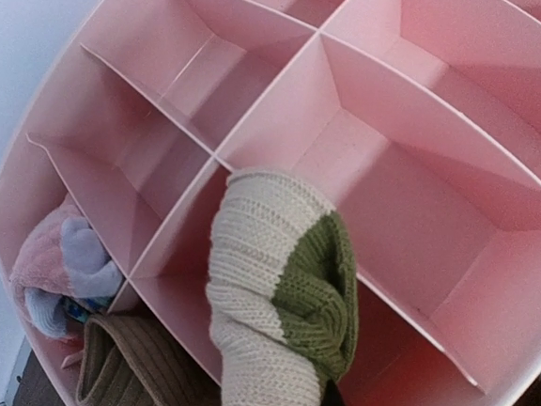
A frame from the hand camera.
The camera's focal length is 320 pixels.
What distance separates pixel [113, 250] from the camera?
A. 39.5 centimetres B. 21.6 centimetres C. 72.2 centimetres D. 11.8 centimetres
D. 11.8 centimetres

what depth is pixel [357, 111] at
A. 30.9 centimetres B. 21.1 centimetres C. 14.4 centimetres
C. 14.4 centimetres

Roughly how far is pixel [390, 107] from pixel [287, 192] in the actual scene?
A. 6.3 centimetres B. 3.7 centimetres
A. 6.3 centimetres

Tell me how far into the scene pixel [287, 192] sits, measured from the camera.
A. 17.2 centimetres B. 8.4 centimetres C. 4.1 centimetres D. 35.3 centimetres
B. 8.4 centimetres

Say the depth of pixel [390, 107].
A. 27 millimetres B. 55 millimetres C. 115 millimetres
C. 115 millimetres

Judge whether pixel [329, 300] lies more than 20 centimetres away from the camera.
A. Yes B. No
B. No

